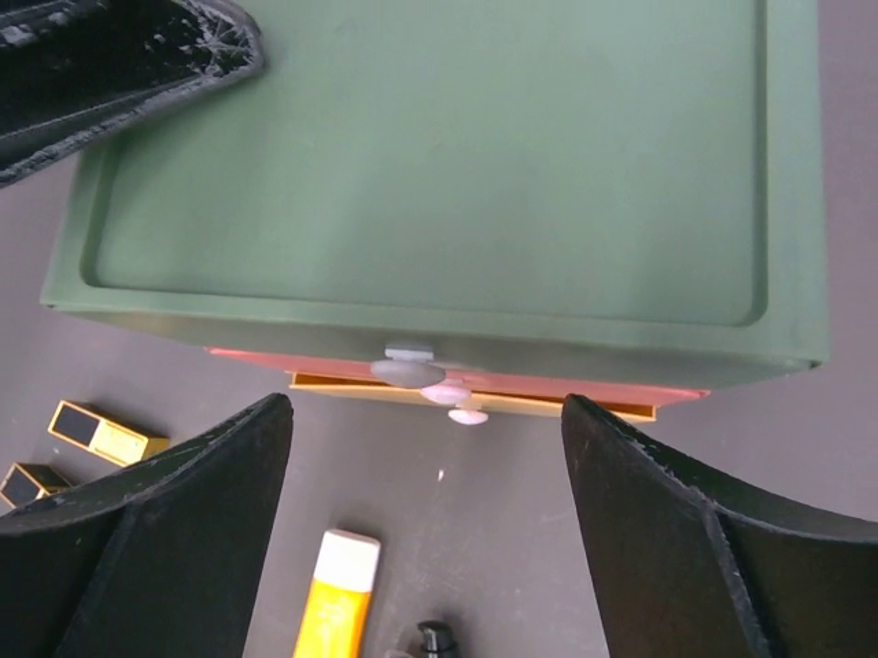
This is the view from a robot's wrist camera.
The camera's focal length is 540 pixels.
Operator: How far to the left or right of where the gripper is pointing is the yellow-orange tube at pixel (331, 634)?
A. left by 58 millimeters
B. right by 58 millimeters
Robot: A.
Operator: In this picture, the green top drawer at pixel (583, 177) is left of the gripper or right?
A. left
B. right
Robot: B.
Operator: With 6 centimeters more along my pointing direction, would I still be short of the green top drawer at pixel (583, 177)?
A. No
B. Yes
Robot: A.
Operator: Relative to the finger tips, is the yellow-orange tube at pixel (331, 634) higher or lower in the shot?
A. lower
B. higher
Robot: A.
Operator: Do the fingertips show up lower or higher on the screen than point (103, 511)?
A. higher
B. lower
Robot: A.
